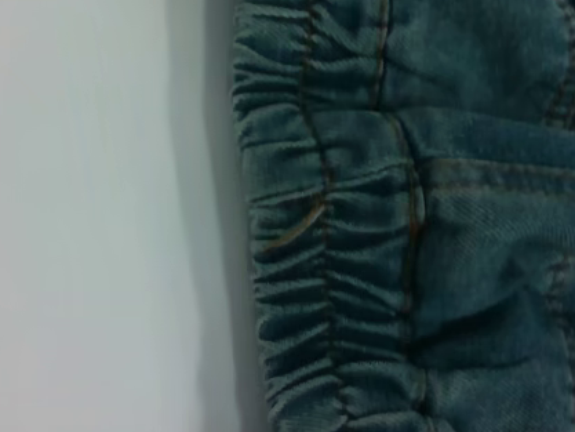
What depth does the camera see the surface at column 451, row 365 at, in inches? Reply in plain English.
Measured from the camera, the surface at column 451, row 365 is 8.5 in away.
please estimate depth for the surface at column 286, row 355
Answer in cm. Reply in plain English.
The surface at column 286, row 355 appears at a camera distance of 19.5 cm.
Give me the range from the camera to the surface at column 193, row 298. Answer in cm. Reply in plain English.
In camera coordinates, the surface at column 193, row 298 has a depth of 19.4 cm.
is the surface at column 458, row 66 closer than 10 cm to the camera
No
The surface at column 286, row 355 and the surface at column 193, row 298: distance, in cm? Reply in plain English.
distance from the surface at column 286, row 355 to the surface at column 193, row 298 is roughly 2.5 cm
